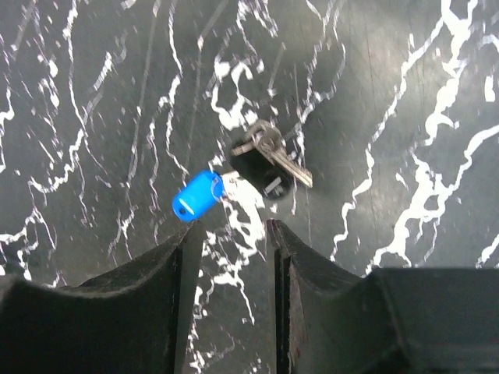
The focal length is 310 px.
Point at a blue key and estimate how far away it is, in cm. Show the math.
Pixel: (205, 190)
Edges: (188, 184), (210, 208)
Size in pixels = sqrt((210 - 188)^2 + (208 - 184)^2) = 33 px
Real size: about 2.3 cm
Depth = focal length * real size / size in pixels = 310 * 2.3 / 33 = 21.6 cm
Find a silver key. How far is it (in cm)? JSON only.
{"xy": [263, 138], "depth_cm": 19.6}
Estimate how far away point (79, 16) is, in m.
0.20
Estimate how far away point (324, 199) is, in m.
0.20
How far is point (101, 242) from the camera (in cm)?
26.5
